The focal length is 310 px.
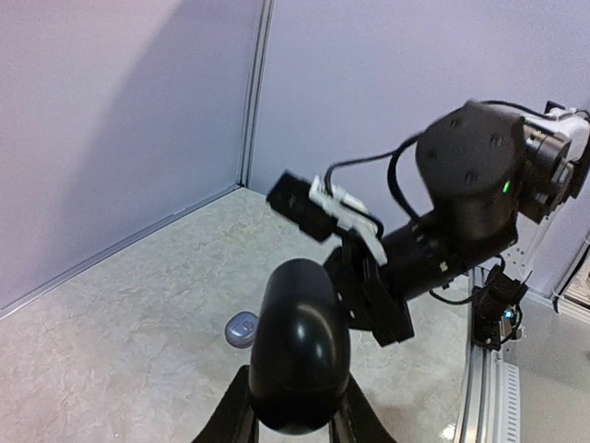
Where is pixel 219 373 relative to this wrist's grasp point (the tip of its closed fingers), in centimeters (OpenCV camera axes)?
(-10.5, 17.1, 31.4)

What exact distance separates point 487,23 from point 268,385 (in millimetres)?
813

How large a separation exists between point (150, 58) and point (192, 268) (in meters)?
0.433

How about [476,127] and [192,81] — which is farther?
[192,81]

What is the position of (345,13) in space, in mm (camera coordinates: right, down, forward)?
(135, -523, 683)

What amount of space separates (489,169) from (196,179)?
77.2cm

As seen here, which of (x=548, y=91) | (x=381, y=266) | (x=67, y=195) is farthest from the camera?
(x=548, y=91)

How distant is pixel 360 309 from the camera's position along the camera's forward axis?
0.732ft

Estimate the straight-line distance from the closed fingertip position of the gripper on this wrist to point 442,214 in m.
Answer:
0.136

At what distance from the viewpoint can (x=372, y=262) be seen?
20.5cm

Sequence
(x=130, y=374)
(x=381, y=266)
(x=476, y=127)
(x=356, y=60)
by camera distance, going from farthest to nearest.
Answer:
(x=356, y=60)
(x=130, y=374)
(x=381, y=266)
(x=476, y=127)

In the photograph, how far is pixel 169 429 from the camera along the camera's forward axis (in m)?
0.314

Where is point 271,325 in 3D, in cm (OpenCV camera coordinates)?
(-0.5, 2.4, 6.8)

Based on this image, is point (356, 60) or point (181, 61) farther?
point (356, 60)

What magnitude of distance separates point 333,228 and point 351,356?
33.8 centimetres

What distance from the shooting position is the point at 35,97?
1.166 ft

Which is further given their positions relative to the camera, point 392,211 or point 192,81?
point 392,211

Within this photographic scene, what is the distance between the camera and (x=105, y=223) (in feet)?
1.918

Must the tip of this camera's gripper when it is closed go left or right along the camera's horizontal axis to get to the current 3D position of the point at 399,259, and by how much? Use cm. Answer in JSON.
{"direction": "right", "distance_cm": 7.5}

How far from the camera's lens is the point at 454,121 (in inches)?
6.07

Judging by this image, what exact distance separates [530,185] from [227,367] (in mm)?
431

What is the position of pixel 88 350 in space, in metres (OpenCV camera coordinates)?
(-0.312, 0.202, 0.380)

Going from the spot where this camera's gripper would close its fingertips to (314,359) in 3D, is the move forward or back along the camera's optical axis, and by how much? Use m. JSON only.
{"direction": "back", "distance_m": 0.032}

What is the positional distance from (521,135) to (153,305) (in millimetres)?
546

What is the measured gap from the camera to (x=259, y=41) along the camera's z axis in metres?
0.800

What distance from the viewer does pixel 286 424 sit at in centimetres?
6.0

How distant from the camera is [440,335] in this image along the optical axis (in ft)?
1.735
